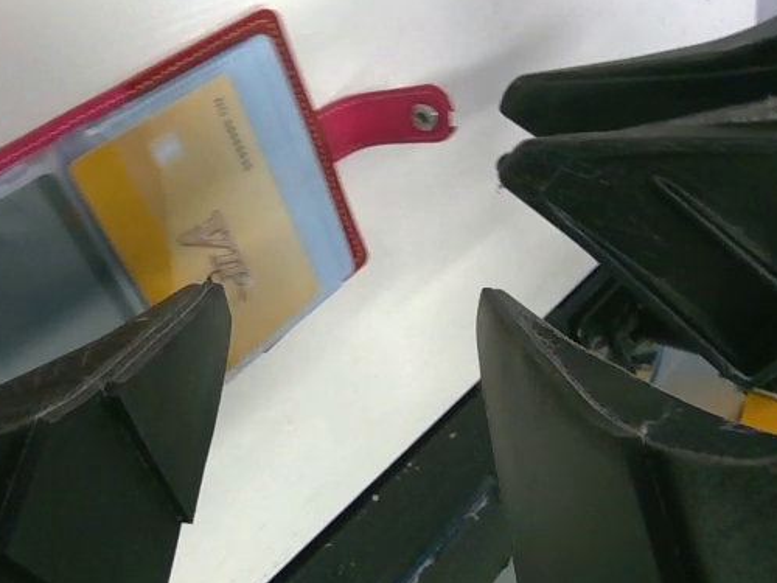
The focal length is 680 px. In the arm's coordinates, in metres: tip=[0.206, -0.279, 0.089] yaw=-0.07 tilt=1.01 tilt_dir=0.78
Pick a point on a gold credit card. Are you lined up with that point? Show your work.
Gold credit card: at (176, 184)
Where the gripper would land if lowered straight down: (177, 244)
Offset right in the image ≈ 0.001 m
Offset up in the image ≈ 0.017 m
Image right, in the arm's axes = (cos(yaw), sin(yaw)) = (cos(-0.07), sin(-0.07)) = (0.998, -0.070)
Image up, in the arm's axes = (-sin(yaw), cos(yaw)) = (0.070, 0.998)
Move = offset right × image right + offset up × image up = 0.001 × (0.998, -0.070) + 0.017 × (0.070, 0.998) = (0.002, 0.017) m
Target = tip + move = (0.206, -0.279) + (0.002, 0.017) = (0.208, -0.262) m
Distance to move = √(0.002² + 0.017²) = 0.017 m
Lined up (within 0.02 m)? 0.017 < 0.02, so yes
